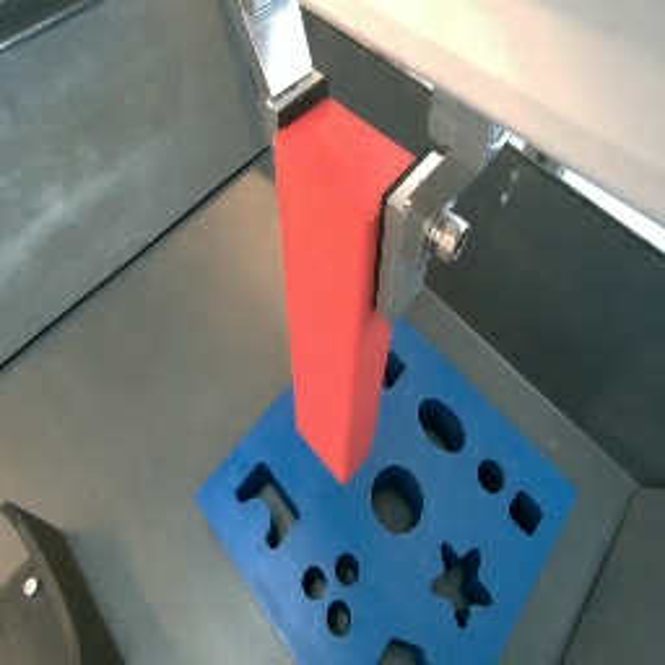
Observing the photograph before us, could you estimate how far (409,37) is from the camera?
3.18 inches

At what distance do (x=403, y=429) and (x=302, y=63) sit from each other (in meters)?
0.276

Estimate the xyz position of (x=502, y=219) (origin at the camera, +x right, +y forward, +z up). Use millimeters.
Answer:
(174, 394, 83)

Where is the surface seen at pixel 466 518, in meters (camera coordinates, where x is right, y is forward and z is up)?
(0.114, 0.326, -0.113)

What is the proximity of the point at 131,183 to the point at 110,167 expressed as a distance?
25mm

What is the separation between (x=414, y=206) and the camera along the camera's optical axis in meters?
0.103

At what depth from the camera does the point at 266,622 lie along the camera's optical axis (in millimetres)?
339

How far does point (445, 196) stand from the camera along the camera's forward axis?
103mm

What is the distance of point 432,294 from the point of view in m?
0.477

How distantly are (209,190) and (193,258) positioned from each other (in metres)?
0.084

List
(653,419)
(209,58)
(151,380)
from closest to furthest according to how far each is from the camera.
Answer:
(653,419), (151,380), (209,58)

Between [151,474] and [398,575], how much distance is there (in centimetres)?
24.2

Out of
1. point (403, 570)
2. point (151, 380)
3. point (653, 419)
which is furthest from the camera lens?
point (151, 380)

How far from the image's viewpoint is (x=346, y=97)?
48.2cm

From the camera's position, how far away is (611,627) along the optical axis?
0.318 metres

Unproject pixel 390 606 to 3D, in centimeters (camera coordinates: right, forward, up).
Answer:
(4.9, 30.0, -15.3)

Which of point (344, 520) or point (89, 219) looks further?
point (89, 219)

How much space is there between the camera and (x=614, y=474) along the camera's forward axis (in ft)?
1.275

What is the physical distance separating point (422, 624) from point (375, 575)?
0.136ft

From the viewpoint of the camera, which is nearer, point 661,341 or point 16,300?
point 661,341

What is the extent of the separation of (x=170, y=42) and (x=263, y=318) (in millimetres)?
293

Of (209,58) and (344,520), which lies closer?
(344,520)

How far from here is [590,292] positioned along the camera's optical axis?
361mm
